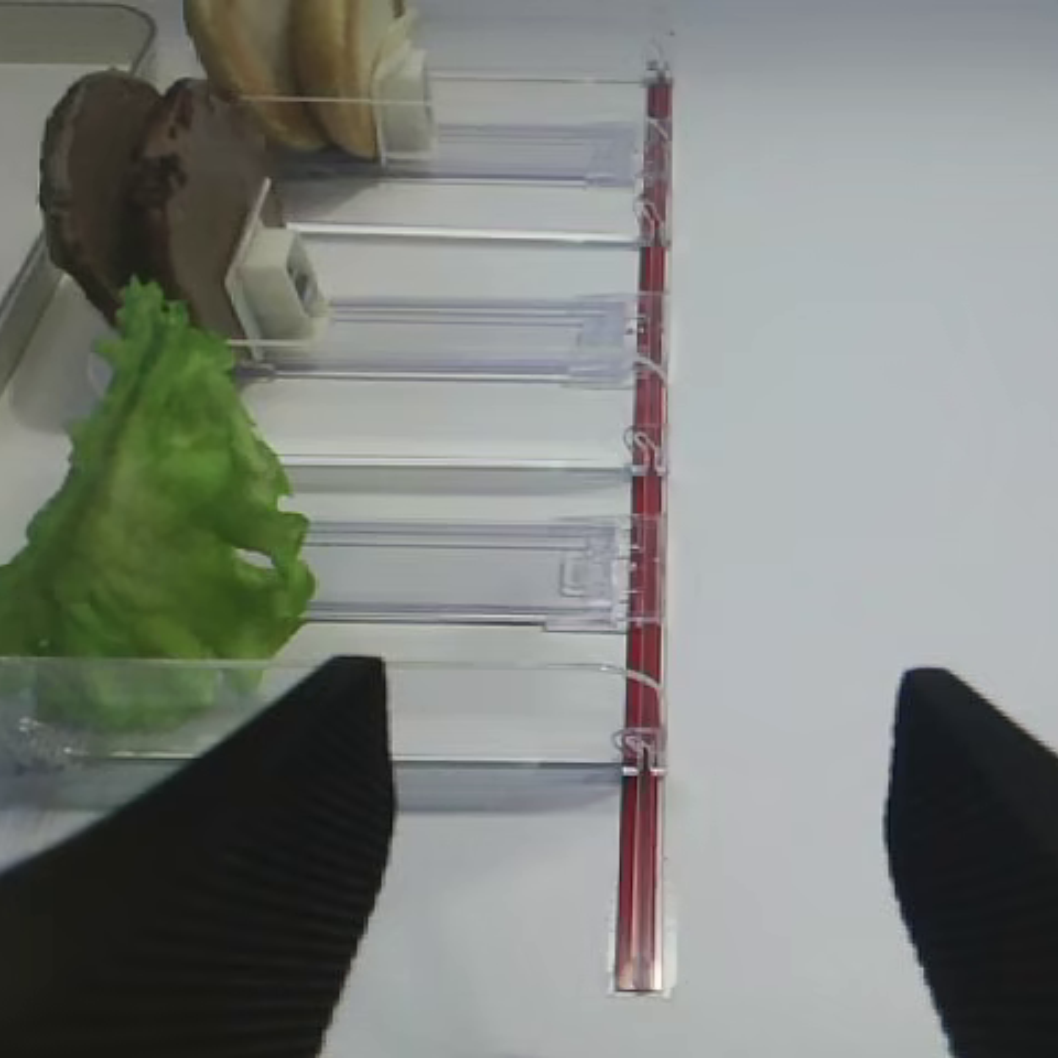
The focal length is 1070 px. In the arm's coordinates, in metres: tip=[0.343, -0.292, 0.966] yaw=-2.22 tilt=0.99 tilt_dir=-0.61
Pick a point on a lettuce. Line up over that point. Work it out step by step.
Lettuce: pixel (162, 552)
Going straight down, the gripper lands at: (681, 1011)
Gap right in the image ≈ -0.133 m
Gap up in the image ≈ 0.100 m
Image right, in the arm's axes = (cos(yaw), sin(yaw)) = (cos(-2.22), sin(-2.22)) = (-0.605, -0.797)
Image up, in the arm's axes = (-sin(yaw), cos(yaw)) = (0.797, -0.605)
Move = gap right × image right + gap up × image up = -0.133 × (-0.605, -0.797) + 0.100 × (0.797, -0.605) = (0.160, 0.046) m
New position = tip + move = (0.343, -0.292) + (0.160, 0.046) = (0.503, -0.246) m
Distance to move = √(0.160² + 0.046²) = 0.166 m
Lined up before moving (within 0.02 m)? 0.166 ≥ 0.02, so no
